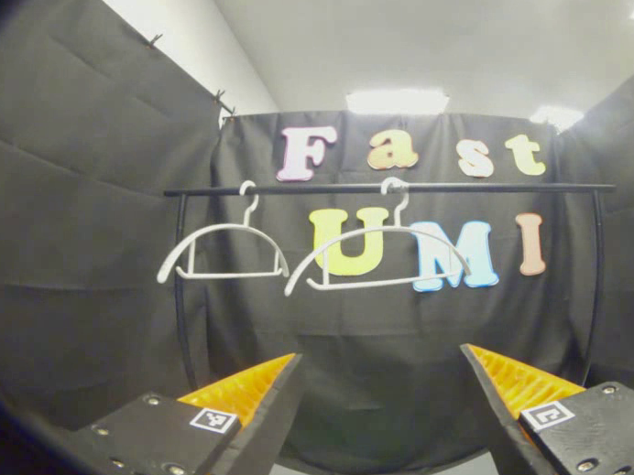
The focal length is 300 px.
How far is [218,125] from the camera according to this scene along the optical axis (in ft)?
4.992

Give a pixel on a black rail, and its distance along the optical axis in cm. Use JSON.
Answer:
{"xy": [377, 188], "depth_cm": 50.5}

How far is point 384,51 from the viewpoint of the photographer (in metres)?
2.021

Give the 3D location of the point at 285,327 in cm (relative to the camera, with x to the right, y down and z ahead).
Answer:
(-13.7, 40.7, 112.3)

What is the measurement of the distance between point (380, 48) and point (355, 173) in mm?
1681

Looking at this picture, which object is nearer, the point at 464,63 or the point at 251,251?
the point at 251,251

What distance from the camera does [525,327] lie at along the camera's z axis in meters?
0.942

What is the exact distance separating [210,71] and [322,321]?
1993mm

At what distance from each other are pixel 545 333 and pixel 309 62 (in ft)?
9.772

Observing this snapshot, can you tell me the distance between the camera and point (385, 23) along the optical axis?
166.2 centimetres

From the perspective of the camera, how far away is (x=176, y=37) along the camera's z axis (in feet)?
4.141

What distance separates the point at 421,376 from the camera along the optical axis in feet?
3.178

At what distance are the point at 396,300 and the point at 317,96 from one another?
2764 mm

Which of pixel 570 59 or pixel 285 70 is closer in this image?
pixel 570 59

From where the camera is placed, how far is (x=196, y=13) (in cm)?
136.2

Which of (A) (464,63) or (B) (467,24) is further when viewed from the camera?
(A) (464,63)

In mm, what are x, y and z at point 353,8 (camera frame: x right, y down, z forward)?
(169, -1949, 1557)

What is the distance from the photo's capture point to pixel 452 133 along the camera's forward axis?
124.0 cm
